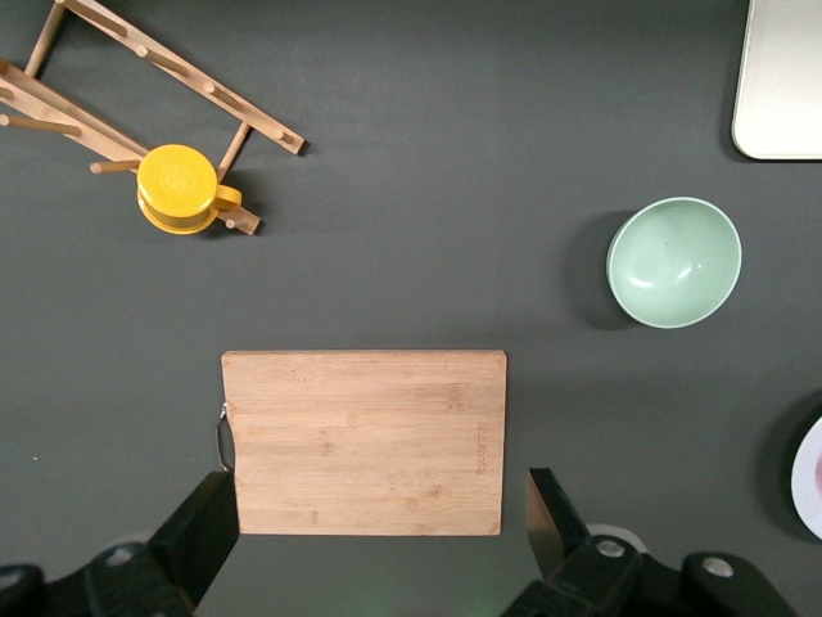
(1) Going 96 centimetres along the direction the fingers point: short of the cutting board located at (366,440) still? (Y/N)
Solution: N
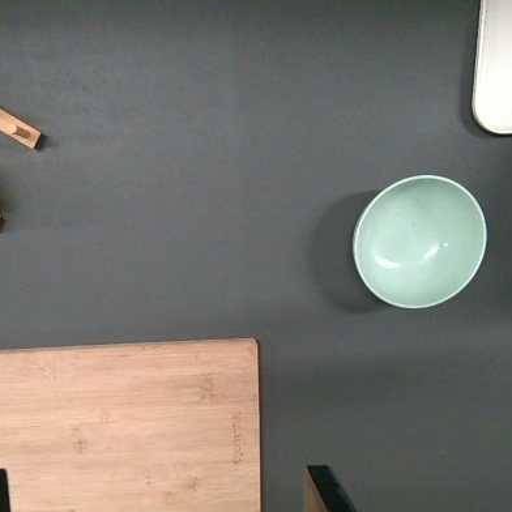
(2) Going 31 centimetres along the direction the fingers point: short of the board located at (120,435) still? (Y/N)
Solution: Y
